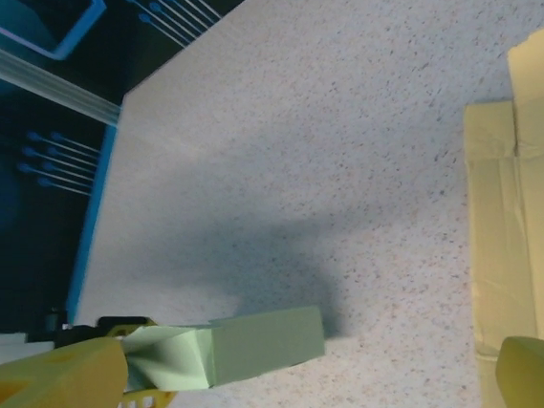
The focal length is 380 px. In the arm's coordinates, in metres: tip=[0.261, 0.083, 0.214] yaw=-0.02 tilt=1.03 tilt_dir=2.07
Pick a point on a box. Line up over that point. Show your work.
Box: pixel (260, 345)
Going straight down, the gripper lands at: (514, 361)
Error right in the picture ≈ -0.134 m
Error up in the picture ≈ 0.012 m
Picture right, in the arm's axes = (cos(yaw), sin(yaw)) = (cos(-0.02), sin(-0.02)) = (1.000, -0.020)
Picture up, in the arm's axes = (-sin(yaw), cos(yaw)) = (0.020, 1.000)
Move = error right · picture right + error up · picture up = -0.134 · (1.000, -0.020) + 0.012 · (0.020, 1.000) = (-0.134, 0.015) m
New position = tip + move = (0.261, 0.083) + (-0.134, 0.015) = (0.127, 0.098) m
Length of the move = √((-0.134)² + 0.015²) = 0.135 m
Lined up before moving (within 0.02 m)? 0.135 ≥ 0.02, so no
